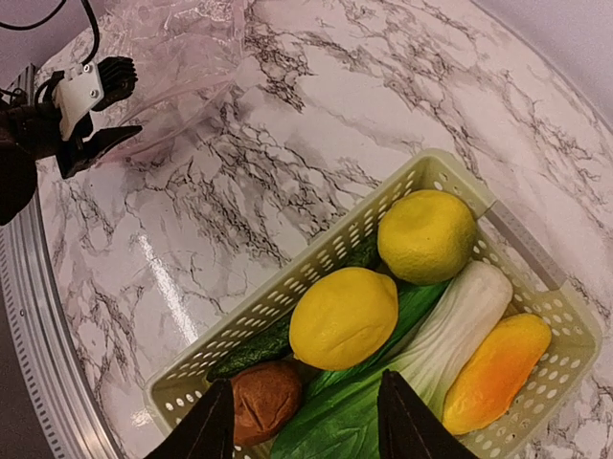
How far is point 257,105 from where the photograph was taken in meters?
0.36

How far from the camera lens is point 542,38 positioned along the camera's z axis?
1.023 ft

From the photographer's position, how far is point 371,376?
221 mm

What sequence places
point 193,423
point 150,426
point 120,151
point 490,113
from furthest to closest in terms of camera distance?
1. point 120,151
2. point 490,113
3. point 150,426
4. point 193,423

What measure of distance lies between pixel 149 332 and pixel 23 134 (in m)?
0.23

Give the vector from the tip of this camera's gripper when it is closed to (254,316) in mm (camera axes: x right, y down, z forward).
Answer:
(-34, 14, 144)

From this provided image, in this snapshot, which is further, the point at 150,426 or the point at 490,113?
the point at 490,113

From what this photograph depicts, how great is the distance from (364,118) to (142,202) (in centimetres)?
26.8

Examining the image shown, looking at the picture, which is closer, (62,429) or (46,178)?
(62,429)

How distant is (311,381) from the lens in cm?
25.0

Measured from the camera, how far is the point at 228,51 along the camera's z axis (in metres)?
0.40

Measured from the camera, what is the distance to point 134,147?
1.257 feet

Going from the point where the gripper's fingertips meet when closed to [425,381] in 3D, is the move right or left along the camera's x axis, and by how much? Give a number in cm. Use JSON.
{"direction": "right", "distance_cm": 8.6}

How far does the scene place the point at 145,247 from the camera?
0.34 metres

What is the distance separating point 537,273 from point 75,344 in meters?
0.48

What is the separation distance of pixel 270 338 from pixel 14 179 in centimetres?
23.8

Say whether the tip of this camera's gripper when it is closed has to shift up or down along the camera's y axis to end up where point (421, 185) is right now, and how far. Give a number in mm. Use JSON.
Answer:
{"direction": "up", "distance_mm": 86}

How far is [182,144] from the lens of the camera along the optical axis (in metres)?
0.37

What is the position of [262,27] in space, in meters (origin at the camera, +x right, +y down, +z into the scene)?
(-0.050, -0.281, 0.405)

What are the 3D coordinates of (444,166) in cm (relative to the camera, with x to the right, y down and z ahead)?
(10.6, -4.4, 22.1)

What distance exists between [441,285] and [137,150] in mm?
377

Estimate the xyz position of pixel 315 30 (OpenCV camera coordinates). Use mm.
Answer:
(22, -261, 385)

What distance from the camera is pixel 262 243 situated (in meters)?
0.32

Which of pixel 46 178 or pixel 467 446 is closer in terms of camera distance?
pixel 467 446

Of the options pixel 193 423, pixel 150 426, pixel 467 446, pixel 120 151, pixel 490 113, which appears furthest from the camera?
pixel 120 151

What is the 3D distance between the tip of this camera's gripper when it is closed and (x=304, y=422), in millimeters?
150

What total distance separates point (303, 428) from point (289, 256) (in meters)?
0.15
